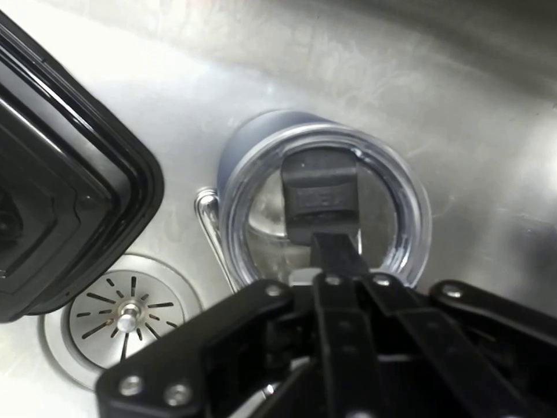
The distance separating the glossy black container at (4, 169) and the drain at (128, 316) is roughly 13.1 cm.
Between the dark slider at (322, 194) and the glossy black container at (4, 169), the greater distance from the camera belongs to the glossy black container.
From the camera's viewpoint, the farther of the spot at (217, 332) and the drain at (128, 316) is the drain at (128, 316).
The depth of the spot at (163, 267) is 28.7 cm.
